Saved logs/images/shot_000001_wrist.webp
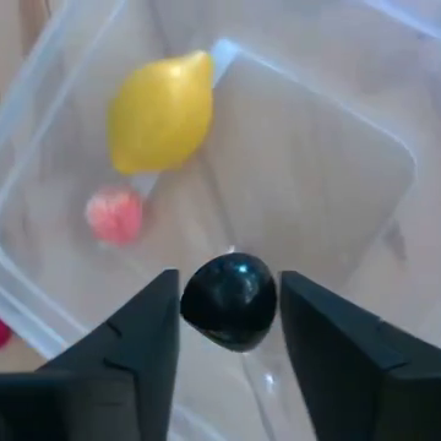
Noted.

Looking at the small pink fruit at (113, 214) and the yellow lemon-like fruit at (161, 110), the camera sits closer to the yellow lemon-like fruit.
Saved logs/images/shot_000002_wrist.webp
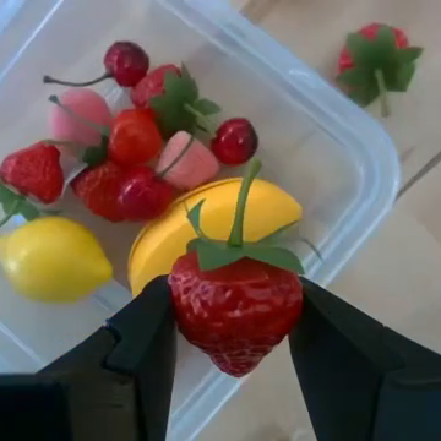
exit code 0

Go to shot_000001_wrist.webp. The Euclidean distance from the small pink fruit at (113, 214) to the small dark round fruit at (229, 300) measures 10 cm.
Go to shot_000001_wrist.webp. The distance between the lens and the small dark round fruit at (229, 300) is 12 cm.
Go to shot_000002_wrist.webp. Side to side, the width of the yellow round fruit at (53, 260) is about 5 cm.
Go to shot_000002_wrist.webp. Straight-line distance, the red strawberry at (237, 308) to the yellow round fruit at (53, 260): 13 cm.
